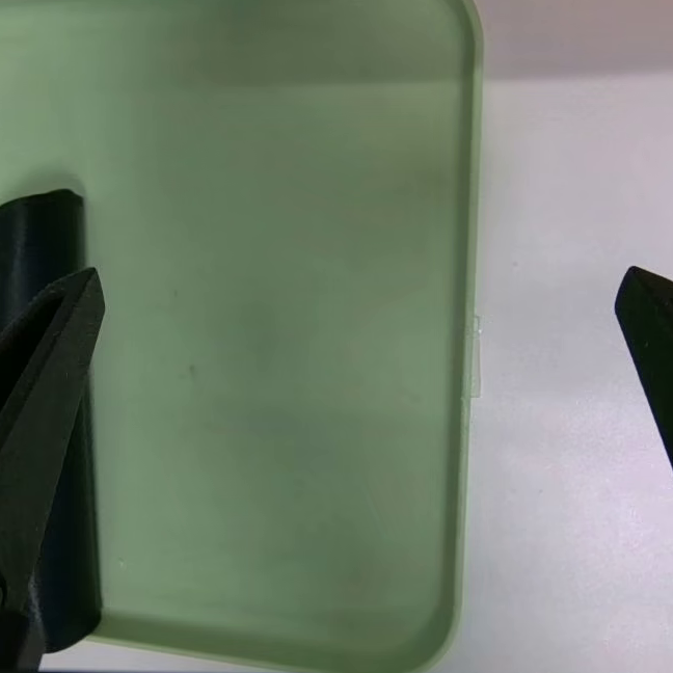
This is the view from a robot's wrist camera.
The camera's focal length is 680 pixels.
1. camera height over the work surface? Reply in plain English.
The camera is at 25.7 cm.
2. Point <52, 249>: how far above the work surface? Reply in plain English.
Its height is 3.2 cm.
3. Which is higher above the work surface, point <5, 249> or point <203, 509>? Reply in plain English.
Point <5, 249> is higher.
